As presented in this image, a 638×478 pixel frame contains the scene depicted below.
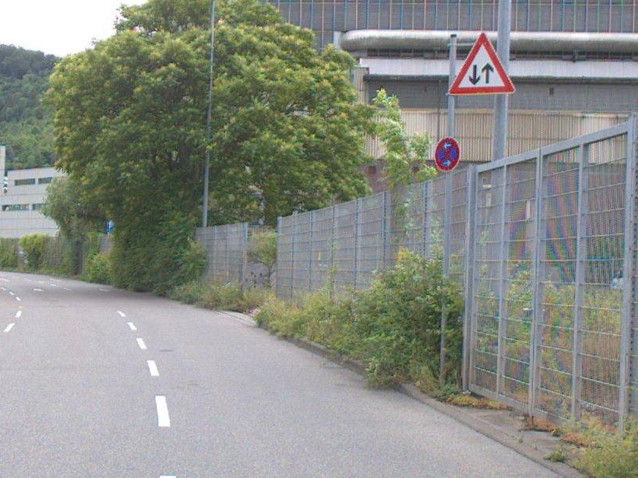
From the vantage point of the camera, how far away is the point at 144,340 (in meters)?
26.3

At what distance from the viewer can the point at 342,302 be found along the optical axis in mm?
22932

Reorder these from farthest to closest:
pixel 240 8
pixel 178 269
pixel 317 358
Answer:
pixel 240 8 > pixel 178 269 > pixel 317 358

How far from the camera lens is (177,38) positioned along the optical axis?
158 feet

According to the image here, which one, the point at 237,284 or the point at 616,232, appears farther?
the point at 237,284

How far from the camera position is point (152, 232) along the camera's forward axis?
5461 cm

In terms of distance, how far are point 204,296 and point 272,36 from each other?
12.7 m

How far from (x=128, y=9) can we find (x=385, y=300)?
1413 inches

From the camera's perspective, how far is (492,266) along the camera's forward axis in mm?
14782

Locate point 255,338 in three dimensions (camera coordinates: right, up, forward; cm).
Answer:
(-135, -200, 2682)

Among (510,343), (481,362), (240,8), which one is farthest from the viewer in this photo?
(240,8)

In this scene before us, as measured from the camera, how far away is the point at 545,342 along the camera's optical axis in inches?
503

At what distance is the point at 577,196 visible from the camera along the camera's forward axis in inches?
472

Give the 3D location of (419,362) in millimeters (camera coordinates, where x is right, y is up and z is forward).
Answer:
(1305, -1531, 16647)

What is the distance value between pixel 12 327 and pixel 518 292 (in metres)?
18.7

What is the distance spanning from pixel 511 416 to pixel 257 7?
137 feet

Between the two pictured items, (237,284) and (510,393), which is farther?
(237,284)

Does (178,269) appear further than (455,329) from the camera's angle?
Yes

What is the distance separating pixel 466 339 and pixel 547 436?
3.49m

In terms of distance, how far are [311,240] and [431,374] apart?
12597 mm

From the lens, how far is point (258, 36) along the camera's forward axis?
5180 centimetres

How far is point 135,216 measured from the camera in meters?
58.1

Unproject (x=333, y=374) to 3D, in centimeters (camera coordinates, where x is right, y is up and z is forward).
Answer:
(22, -191, 1875)
